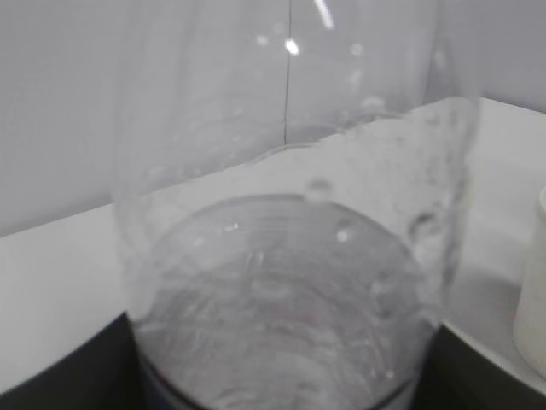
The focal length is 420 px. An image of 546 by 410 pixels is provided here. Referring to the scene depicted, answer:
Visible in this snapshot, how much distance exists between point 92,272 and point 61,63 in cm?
14.1

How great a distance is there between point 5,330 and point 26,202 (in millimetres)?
116

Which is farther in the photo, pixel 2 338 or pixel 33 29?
pixel 33 29

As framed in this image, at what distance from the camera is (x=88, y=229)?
0.26 metres

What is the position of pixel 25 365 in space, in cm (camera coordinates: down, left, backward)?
(7.2, 10.5, -17.7)

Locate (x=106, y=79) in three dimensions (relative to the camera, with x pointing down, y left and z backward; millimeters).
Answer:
(-81, 120, -299)

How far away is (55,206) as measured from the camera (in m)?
0.30

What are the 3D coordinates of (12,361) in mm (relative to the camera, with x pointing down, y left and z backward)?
(71, 111, -178)

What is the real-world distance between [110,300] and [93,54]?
171mm

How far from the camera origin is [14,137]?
275 mm

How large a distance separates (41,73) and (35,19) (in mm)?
32

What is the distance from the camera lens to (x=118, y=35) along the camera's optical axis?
294mm

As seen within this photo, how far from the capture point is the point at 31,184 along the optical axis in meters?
0.28

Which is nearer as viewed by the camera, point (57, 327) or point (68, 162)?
point (57, 327)

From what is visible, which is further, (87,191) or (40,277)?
(87,191)

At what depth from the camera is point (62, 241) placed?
251 millimetres

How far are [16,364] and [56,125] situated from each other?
0.17 m

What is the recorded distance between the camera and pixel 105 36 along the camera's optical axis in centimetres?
28.8

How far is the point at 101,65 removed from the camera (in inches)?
11.57

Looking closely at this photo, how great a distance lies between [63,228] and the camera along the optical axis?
0.26 metres
